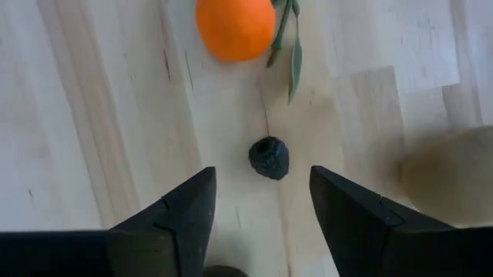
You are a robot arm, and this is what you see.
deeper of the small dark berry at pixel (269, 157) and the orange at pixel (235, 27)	the small dark berry
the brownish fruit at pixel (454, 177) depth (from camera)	13.0 cm
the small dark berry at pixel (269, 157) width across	2.3 cm
